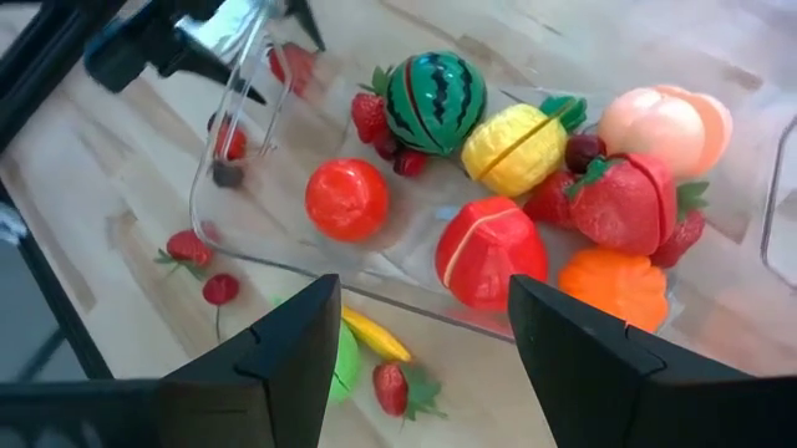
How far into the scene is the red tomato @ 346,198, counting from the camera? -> Approximately 24.9 centimetres.
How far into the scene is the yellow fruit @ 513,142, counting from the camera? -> Approximately 22.3 centimetres.
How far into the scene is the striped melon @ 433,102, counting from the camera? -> Approximately 23.7 centimetres.
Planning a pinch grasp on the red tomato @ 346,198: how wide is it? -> Approximately 5.3 centimetres.
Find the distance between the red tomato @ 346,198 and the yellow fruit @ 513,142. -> Approximately 10.3 centimetres.
